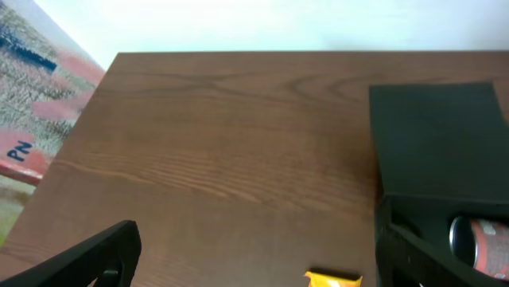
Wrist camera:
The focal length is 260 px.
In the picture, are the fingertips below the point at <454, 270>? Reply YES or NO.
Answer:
NO.
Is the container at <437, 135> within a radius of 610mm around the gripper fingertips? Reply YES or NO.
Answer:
YES.
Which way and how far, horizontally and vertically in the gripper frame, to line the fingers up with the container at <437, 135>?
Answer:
283mm right, 93mm down.
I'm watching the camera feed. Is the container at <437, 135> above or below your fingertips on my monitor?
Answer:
Above.
